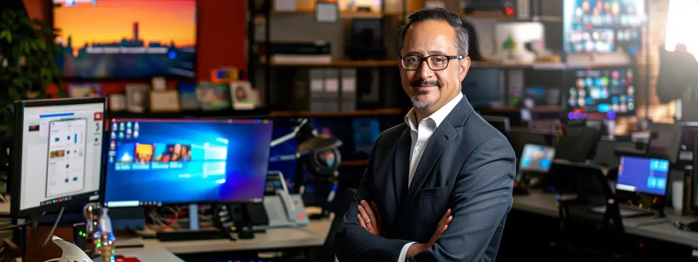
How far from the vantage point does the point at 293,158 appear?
382 cm

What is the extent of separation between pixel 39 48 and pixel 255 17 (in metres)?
2.47

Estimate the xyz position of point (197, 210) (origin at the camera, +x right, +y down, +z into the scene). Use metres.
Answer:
(-0.66, 0.35, 3.48)

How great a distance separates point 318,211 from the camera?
3.91 metres

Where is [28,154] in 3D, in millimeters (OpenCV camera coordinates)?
(-1044, 77, 2588)

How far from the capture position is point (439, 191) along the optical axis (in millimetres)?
2018

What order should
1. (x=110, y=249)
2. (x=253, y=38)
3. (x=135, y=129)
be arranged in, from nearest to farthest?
(x=110, y=249)
(x=135, y=129)
(x=253, y=38)

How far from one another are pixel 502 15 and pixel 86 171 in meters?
5.06

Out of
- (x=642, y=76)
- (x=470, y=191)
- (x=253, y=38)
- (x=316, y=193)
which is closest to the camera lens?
(x=470, y=191)

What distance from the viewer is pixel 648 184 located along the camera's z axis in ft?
14.6

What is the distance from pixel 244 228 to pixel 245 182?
0.20m

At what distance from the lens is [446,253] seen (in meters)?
1.92

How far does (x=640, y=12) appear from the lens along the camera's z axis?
8.03 meters

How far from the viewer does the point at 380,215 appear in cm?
219

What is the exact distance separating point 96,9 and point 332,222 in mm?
3802

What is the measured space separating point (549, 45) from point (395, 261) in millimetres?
6114

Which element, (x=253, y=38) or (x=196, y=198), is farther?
(x=253, y=38)

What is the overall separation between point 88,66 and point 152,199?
3.41 metres

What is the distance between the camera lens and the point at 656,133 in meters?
4.70

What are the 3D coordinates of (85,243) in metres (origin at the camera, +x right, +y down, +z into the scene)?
(-0.90, 0.38, 2.71)

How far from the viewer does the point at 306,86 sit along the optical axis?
21.2 ft

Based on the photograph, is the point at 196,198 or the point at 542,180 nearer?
the point at 196,198

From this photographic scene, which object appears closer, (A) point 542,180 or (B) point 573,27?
(A) point 542,180
